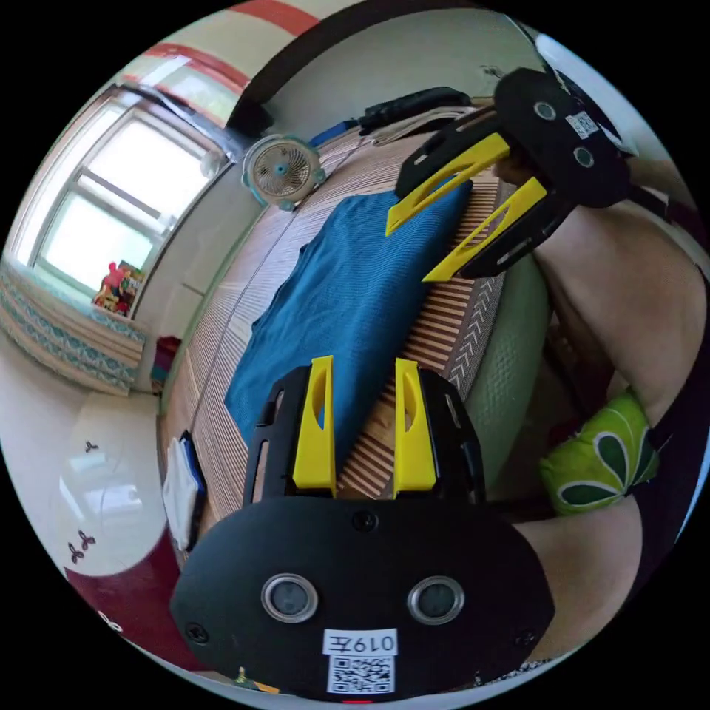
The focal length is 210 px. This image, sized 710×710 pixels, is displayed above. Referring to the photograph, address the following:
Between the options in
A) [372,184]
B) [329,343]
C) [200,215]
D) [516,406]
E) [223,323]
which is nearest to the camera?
[516,406]

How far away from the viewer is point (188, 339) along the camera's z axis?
1467 mm

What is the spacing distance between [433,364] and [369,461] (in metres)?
0.181

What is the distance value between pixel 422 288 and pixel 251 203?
96.11 inches

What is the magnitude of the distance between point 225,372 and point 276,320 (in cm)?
34.9

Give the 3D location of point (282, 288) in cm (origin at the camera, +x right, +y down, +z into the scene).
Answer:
(-22.4, -21.0, 56.6)

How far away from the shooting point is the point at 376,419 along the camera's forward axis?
324 millimetres

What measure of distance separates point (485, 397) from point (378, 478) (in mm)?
200

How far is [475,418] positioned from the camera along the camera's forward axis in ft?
0.852

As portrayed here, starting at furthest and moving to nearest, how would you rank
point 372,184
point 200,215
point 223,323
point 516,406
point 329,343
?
point 200,215 > point 223,323 > point 372,184 > point 329,343 > point 516,406

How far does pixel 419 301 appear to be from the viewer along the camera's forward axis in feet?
1.048

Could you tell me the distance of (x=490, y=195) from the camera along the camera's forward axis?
0.307m

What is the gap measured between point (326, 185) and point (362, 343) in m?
0.999

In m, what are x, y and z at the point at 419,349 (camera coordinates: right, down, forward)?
(0.095, -0.018, 0.320)

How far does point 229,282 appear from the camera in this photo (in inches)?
45.58

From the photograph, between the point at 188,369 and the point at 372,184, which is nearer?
the point at 372,184

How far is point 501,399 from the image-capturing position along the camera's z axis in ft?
0.844

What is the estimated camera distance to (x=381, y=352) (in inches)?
12.34

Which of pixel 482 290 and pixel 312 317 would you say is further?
pixel 312 317

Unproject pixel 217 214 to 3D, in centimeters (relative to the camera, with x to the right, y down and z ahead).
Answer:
(-147.0, -151.0, 151.9)

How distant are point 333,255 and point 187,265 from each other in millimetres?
2069

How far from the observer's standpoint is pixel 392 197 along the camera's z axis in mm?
423

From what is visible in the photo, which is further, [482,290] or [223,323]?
[223,323]
